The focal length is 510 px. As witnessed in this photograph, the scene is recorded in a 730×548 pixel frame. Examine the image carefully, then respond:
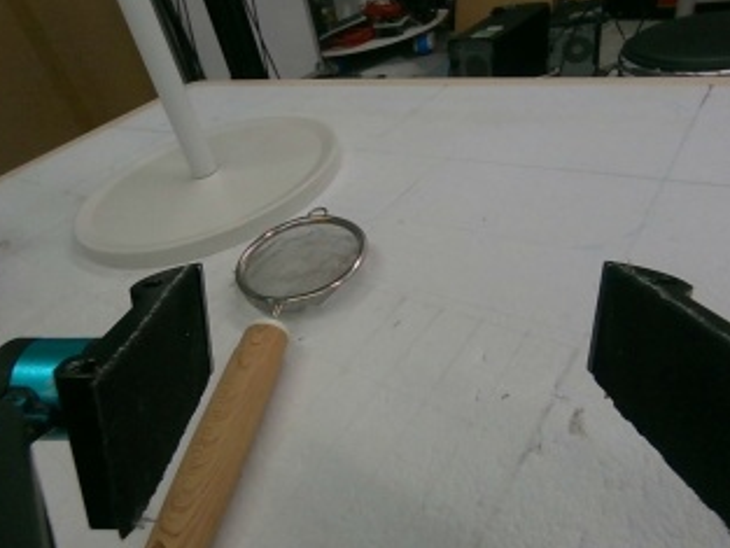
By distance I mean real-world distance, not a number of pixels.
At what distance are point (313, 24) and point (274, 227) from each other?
2.77 meters

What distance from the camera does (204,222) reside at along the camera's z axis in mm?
319

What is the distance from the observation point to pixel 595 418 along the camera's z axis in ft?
0.54

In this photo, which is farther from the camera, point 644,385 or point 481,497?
point 481,497

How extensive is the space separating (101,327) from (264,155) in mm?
182

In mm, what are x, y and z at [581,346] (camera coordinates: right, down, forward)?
(79, 27, 189)

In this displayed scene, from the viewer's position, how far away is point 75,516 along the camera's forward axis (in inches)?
7.11

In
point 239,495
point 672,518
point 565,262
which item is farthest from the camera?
point 565,262

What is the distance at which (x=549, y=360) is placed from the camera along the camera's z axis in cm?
18.7

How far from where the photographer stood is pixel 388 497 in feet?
0.52

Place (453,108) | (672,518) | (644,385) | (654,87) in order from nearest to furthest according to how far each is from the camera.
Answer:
(644,385) < (672,518) < (654,87) < (453,108)

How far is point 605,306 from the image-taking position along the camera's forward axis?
0.10 m

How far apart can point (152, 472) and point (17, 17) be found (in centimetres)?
217.2

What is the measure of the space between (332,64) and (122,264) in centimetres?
288.4

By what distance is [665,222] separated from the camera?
0.23 metres

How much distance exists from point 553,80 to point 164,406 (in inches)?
15.91

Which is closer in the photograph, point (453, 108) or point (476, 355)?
point (476, 355)

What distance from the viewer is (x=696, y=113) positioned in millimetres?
305

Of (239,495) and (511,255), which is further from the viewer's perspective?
(511,255)

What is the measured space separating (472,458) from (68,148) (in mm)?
621

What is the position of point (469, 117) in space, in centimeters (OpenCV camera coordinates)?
(7.8, -11.7, 38.1)

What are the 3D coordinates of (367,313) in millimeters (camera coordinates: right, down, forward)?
(1, 18, 231)

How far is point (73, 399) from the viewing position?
6.2 cm
